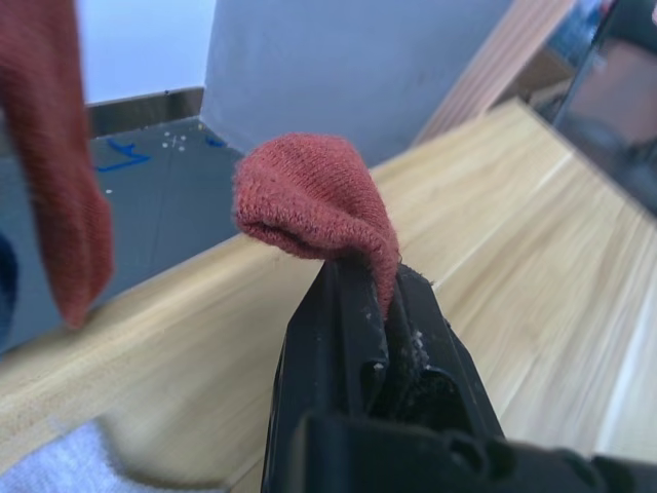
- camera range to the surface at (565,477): 4.9 centimetres
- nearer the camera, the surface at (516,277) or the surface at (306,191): the surface at (306,191)
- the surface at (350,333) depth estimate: 6.1 centimetres
